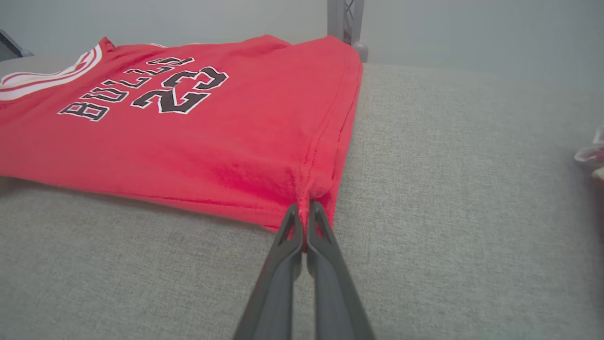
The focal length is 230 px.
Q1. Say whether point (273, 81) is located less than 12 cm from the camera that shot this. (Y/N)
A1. N

